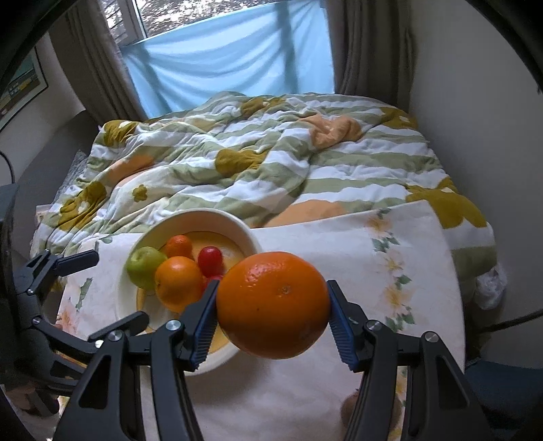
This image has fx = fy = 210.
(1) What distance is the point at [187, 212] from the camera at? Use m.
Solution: 0.257 meters.
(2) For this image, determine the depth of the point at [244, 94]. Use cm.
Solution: 103.0 centimeters.
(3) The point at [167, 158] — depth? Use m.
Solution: 0.728 meters.
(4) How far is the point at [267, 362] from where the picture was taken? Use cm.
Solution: 17.7 centimeters.
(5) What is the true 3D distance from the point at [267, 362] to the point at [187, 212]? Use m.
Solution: 0.204 meters.
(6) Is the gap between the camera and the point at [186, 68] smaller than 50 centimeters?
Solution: No.
